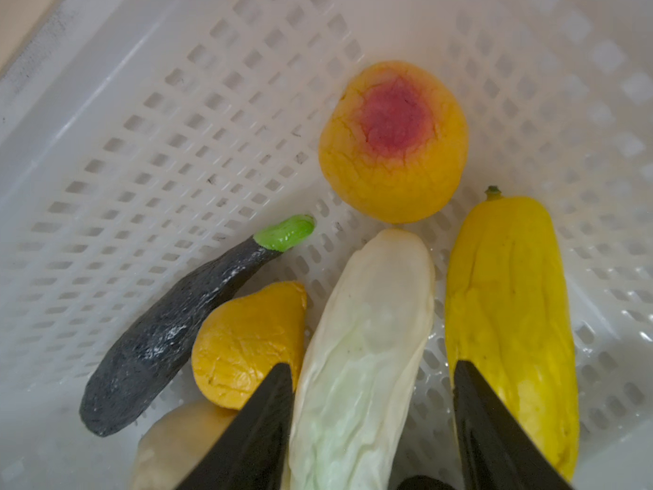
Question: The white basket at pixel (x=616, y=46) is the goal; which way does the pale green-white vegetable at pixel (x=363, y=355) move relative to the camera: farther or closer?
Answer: closer

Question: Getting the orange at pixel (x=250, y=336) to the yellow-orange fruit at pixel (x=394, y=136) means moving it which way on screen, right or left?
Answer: right

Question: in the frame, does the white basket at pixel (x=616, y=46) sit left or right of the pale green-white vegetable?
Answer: right

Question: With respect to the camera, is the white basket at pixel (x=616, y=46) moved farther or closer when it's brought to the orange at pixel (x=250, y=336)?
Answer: farther

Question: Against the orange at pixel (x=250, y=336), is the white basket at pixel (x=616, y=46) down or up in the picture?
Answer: up

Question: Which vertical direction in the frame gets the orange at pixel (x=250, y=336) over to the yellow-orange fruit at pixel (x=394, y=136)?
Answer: up

